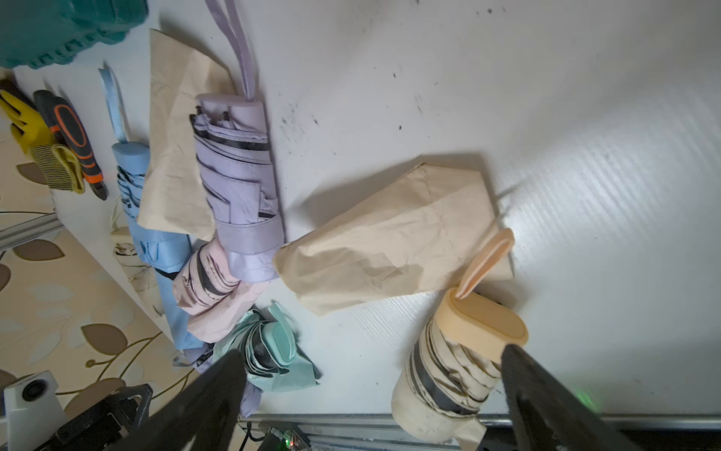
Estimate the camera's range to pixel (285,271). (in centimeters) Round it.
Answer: That's 20 cm.
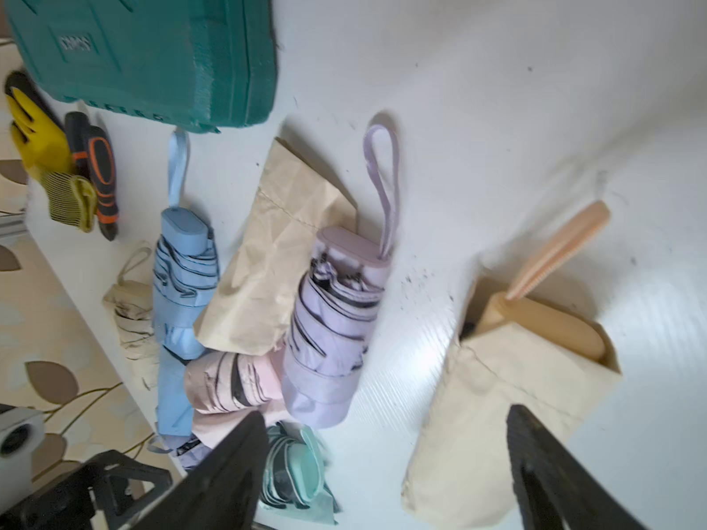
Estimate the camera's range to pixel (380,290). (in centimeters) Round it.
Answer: That's 20 cm.
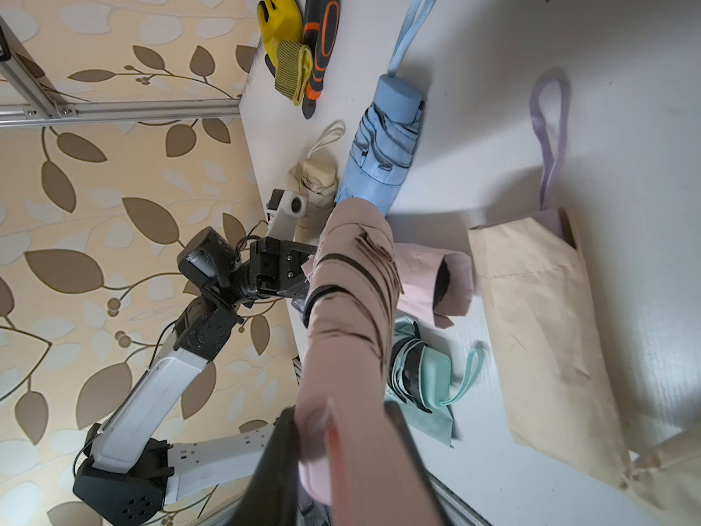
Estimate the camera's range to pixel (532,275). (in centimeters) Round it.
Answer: That's 19 cm.
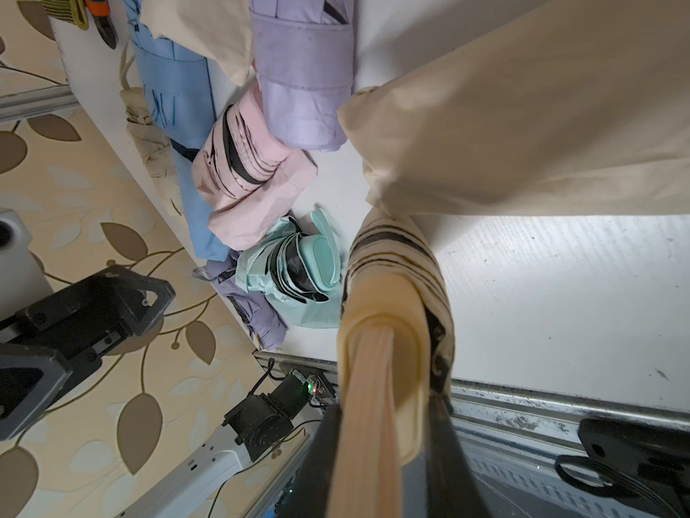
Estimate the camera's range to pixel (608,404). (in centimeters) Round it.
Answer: That's 18 cm.
